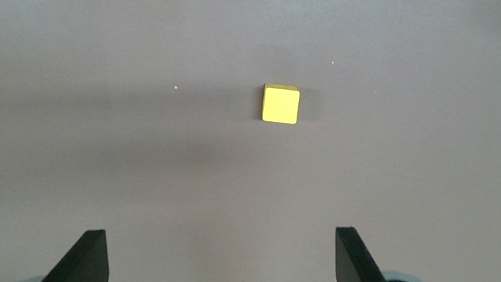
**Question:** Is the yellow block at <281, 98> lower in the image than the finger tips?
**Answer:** no

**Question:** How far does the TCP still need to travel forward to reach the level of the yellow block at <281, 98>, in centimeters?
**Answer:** 40.2 cm

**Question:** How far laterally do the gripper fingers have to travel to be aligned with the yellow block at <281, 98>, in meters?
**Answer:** 0.064 m right

